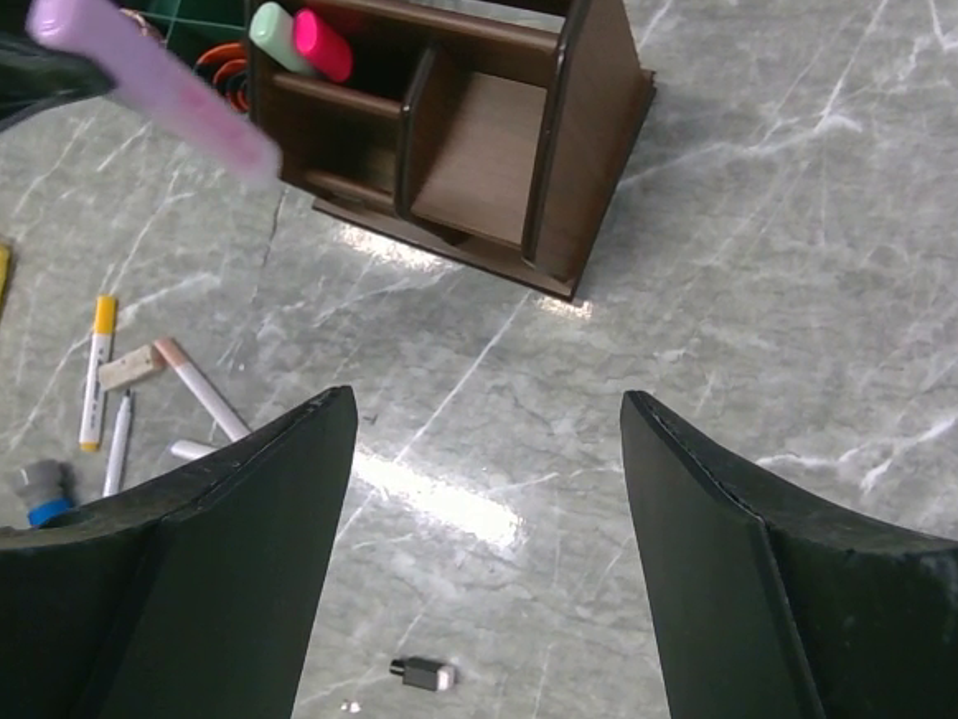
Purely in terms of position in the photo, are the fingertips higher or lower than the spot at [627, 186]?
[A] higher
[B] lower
[B] lower
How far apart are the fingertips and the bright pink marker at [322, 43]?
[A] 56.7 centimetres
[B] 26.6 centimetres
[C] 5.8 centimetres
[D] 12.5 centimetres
[B] 26.6 centimetres
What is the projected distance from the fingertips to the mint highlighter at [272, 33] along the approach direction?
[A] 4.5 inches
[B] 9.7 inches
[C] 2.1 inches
[B] 9.7 inches
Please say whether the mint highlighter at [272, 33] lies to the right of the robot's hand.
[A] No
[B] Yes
[A] No
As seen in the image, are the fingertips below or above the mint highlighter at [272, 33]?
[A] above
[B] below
[B] below
